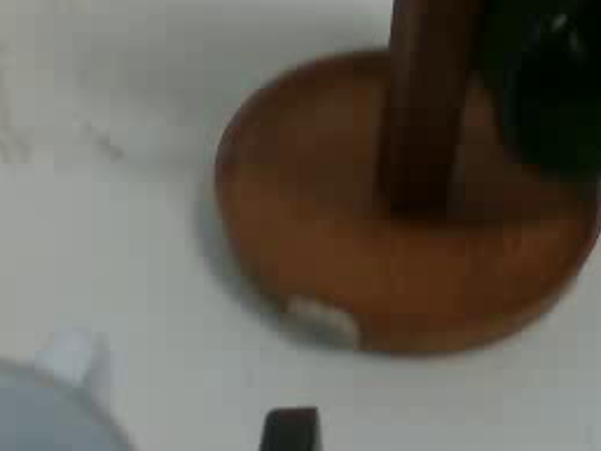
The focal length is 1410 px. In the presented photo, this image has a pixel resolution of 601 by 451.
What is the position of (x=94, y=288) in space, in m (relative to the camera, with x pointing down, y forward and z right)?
(0.023, 0.512, -0.073)

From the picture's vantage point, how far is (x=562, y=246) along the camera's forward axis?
1.708 ft

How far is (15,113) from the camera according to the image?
0.568 meters

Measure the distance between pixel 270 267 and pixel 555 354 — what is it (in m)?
0.106

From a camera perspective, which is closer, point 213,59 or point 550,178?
point 550,178

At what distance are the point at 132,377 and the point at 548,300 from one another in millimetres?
148

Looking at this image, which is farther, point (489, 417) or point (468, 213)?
point (468, 213)

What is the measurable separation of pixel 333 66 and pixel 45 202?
12.5cm

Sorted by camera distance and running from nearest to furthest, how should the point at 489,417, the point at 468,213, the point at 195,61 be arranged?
1. the point at 489,417
2. the point at 468,213
3. the point at 195,61

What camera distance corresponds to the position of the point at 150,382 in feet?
1.594

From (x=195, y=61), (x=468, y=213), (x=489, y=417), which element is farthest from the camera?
(x=195, y=61)

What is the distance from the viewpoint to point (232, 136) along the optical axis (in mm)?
537

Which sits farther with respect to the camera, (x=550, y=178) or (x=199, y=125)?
(x=199, y=125)

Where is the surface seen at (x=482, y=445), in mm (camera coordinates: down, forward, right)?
(74, 472, 62)

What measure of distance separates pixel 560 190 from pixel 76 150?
0.616 ft

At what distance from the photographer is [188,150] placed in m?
0.560

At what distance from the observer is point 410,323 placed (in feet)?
1.597

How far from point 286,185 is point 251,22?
106mm

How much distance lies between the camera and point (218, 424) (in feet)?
1.560

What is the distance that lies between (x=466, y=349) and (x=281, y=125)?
0.120 meters

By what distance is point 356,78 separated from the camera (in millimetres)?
572

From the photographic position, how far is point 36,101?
574 mm

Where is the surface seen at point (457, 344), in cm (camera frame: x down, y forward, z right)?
(4.2, 49.3, 5.5)
